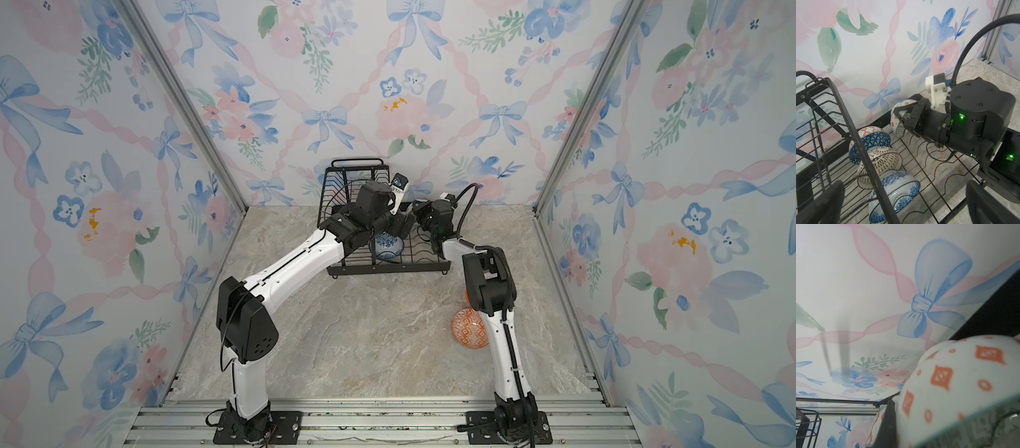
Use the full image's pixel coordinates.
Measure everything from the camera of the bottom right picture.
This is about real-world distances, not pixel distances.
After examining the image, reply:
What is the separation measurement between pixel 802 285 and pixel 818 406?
2.072ft

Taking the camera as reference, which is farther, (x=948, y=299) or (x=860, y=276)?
(x=948, y=299)

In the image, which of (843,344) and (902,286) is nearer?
(902,286)

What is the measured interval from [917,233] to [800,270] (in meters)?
0.13

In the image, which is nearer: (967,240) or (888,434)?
(888,434)

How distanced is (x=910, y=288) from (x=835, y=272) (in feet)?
0.29

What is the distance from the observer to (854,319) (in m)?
0.19

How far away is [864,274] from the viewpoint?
14.0cm

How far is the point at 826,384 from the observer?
38.3 cm

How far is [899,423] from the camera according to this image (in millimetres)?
66

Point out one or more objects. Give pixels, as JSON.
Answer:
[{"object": "white bowl", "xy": [970, 375]}]

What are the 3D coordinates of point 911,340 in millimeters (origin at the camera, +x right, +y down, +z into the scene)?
(6, 8, 238)

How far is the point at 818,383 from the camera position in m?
0.37

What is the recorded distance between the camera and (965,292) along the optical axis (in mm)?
170

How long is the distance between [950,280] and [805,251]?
0.16m

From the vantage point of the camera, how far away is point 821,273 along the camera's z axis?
0.14 m

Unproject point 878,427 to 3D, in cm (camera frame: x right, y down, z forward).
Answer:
(-3.8, 10.9, 15.6)

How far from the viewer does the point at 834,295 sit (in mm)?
157
